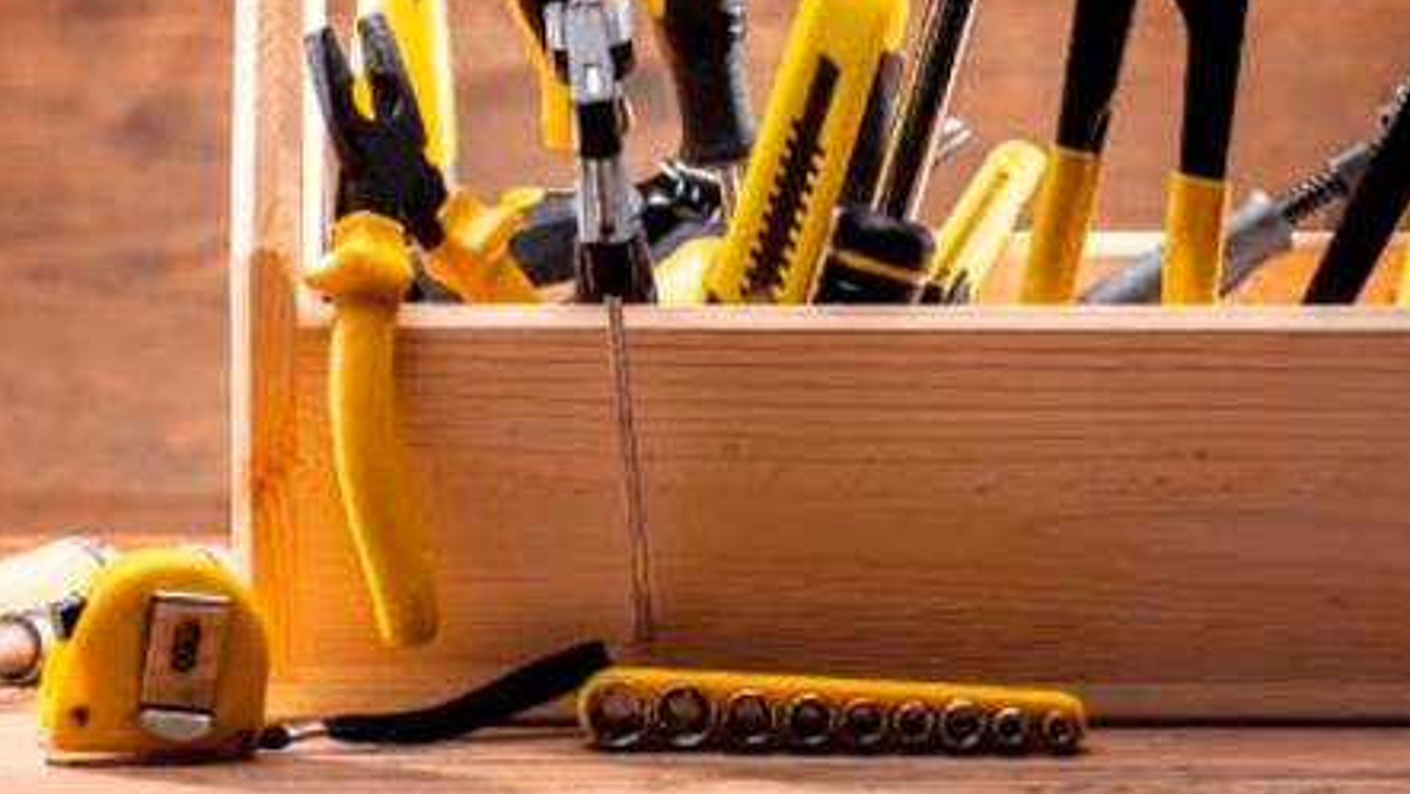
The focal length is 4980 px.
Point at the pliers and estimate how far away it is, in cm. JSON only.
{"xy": [374, 307], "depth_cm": 127.2}
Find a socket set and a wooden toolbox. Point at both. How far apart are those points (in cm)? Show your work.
Socket set: at (824, 712), depth ≈ 123.8 cm
Wooden toolbox: at (1092, 419), depth ≈ 128.2 cm
Difference in the image plane ≈ 9.9 cm
Depth difference = 128.2 − 123.8 = 4.4 cm
Straight-line distance = √(difference in the image plane² + depth difference²) = √(9.9² + 4.4²) = 10.8 cm
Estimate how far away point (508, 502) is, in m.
1.290
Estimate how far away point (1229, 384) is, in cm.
128.1
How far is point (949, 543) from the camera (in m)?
1.287
